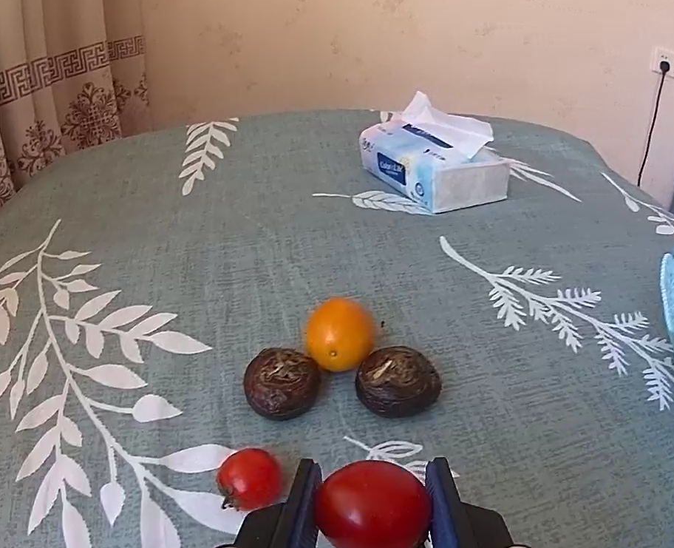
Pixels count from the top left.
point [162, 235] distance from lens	36 cm.
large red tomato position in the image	[373, 511]
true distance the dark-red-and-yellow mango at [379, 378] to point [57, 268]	No dark-red-and-yellow mango visible.
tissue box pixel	[433, 163]
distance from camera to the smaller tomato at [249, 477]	17 cm.
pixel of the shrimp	No shrimp in this image.
